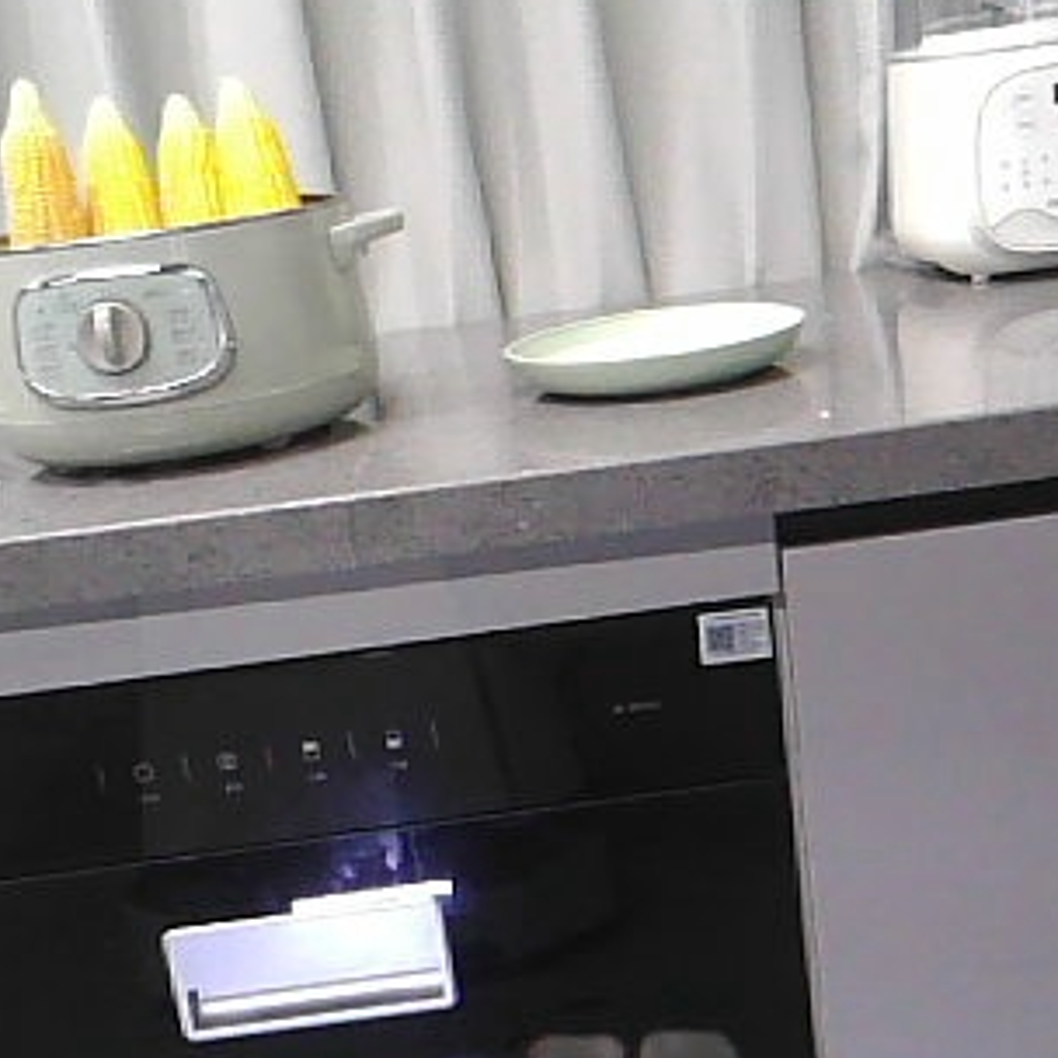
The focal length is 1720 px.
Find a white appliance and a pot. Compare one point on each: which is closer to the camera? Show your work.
White appliance: pixel (1031, 99), depth ≈ 127.2 cm
Pot: pixel (210, 335), depth ≈ 98.7 cm
Comparison: 98.7 < 127.2
Answer: pot
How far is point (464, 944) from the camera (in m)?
1.039
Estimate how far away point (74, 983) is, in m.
1.034
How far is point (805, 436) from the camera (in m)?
0.922
